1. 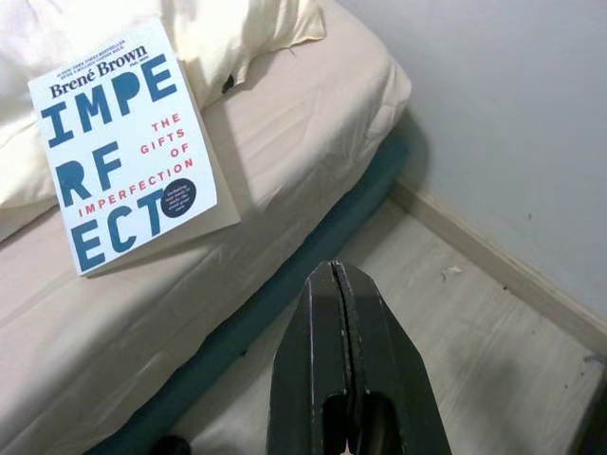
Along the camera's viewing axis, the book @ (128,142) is 33cm out.
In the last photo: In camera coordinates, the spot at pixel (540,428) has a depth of 64cm.
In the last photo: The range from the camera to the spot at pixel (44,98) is 35cm.
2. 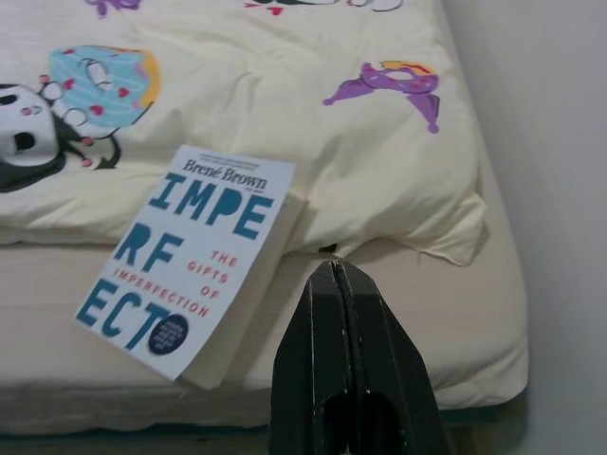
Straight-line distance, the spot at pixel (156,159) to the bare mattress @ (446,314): 32cm.
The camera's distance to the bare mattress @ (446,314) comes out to 37cm.
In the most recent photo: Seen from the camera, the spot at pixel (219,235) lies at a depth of 33cm.
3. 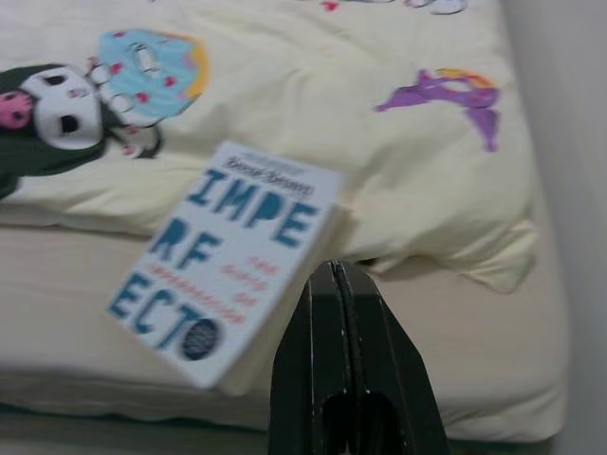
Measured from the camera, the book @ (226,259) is 32cm away.
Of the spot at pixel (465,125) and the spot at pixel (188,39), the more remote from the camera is the spot at pixel (188,39).
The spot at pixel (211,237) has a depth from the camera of 33cm.
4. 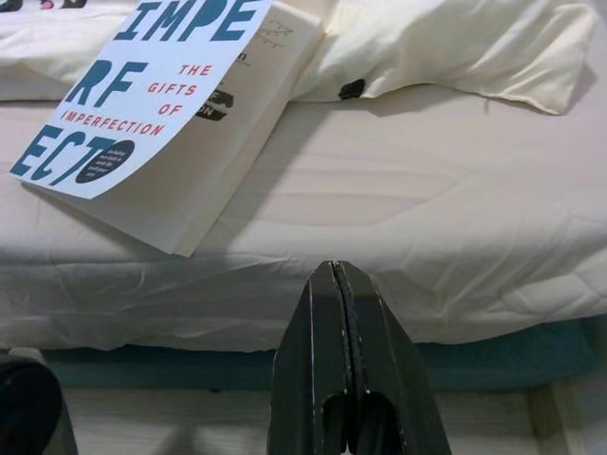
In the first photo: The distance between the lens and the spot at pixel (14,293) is 31cm.
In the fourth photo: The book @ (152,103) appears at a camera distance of 23cm.
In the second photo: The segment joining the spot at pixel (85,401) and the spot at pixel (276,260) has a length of 20cm.
